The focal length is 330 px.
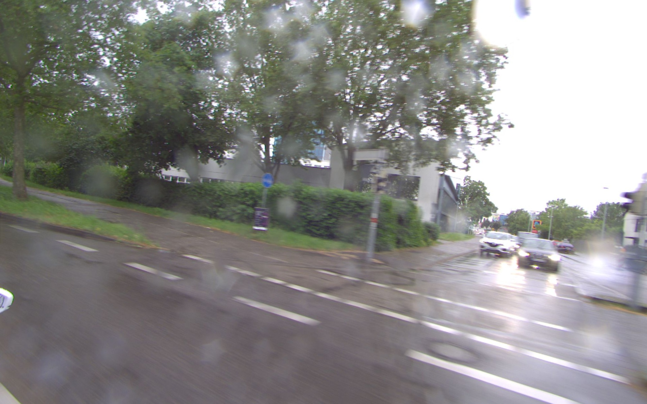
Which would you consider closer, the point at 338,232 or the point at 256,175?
the point at 338,232

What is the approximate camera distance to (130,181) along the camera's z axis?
26.5 m

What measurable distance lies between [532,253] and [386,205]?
8.04 metres

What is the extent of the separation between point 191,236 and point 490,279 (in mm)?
10421

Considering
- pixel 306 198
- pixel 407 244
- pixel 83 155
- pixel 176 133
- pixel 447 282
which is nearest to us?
pixel 447 282

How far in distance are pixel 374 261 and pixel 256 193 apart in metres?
8.39

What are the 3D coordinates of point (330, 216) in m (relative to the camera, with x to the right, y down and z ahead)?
(0.26, 0.26, 15.28)

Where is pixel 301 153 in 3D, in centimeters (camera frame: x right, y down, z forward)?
(-198, -470, 2817)

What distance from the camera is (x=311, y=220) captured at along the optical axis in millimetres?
15663

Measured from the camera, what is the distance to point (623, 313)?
7.81 metres

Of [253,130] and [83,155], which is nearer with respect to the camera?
[253,130]

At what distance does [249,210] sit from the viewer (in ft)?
58.2

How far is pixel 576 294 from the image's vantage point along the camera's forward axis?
9781 millimetres

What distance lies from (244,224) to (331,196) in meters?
5.23

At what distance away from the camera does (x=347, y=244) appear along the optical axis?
13751 millimetres

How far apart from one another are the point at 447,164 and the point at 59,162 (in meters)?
36.3

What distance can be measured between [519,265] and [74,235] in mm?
18794

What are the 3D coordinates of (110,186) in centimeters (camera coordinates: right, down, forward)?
(-1843, -209, 2856)

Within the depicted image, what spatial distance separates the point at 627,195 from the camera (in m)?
8.55

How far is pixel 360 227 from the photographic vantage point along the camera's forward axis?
575 inches

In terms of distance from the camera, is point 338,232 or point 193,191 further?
point 193,191

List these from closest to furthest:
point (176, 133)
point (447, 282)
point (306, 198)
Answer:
point (447, 282) < point (306, 198) < point (176, 133)

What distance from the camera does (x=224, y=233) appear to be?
1368 centimetres
